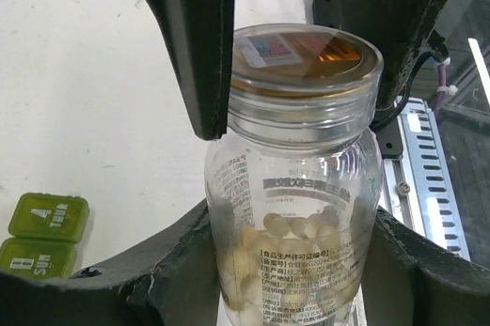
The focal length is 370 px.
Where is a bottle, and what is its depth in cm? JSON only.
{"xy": [293, 173], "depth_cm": 8.3}
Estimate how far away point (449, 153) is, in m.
0.355
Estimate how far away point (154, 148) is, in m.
0.291
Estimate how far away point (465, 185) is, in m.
0.342
